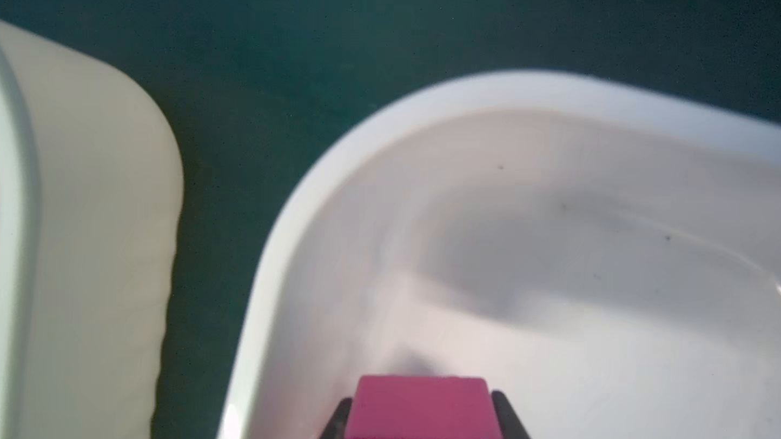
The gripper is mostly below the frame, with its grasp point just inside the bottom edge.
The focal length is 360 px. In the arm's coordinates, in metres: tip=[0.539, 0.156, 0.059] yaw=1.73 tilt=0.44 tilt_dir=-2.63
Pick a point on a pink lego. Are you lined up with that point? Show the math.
Pink lego: pixel (423, 434)
Going straight down, the gripper lands at: (409, 415)
Error right in the image ~ 0.006 m
Error up in the image ~ 0.011 m (measured parallel to the ground, though from here the point appears below the landing spot)
Image right, in the arm's axes = (cos(yaw), sin(yaw)) = (cos(1.73), sin(1.73)) = (-0.159, 0.987)
Image up, in the arm's axes = (-sin(yaw), cos(yaw)) = (-0.987, -0.159)
Move = error right * image right + error up * image up = 0.006 * (-0.159, 0.987) + 0.011 * (-0.987, -0.159) = (-0.012, 0.004) m
Target = tip + move = (0.539, 0.156) + (-0.012, 0.004) = (0.527, 0.160) m
Distance to move = sqrt((-0.012)**2 + 0.004**2) = 0.013 m
Lined up (within 0.02 m)? 0.013 < 0.02, so yes
